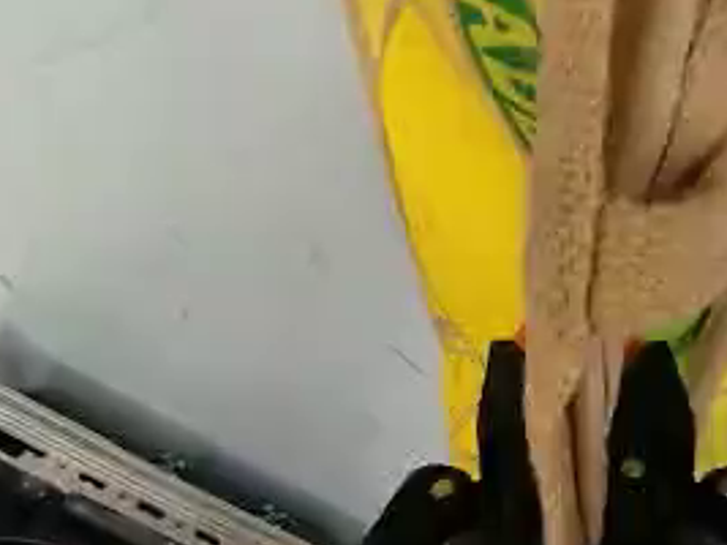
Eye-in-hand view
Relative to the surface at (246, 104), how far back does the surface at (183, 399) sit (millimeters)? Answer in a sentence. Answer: It's 120 mm farther away.
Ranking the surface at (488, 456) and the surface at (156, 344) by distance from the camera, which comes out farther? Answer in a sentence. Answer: The surface at (156, 344) lies farther out.
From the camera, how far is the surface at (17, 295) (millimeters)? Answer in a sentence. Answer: The surface at (17, 295) sits about 680 mm away.
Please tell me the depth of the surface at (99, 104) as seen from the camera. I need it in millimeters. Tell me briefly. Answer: Maybe 594 mm.
